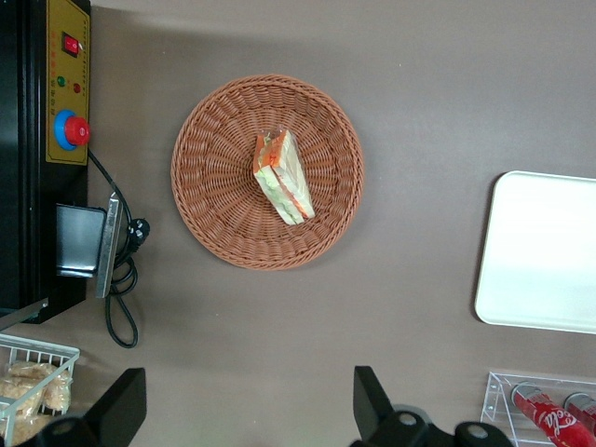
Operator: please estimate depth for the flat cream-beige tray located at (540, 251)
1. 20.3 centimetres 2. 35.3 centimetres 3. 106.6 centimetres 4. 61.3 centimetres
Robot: 4
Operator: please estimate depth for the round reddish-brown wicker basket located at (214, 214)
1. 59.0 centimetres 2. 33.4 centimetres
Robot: 1
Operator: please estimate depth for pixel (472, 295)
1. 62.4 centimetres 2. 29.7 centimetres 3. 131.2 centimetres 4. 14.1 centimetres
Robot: 1
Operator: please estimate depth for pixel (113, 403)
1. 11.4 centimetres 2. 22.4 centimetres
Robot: 1
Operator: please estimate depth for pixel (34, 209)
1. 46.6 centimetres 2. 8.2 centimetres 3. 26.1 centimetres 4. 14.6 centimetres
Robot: 1
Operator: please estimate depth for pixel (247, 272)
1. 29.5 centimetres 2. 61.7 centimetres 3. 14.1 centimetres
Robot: 2
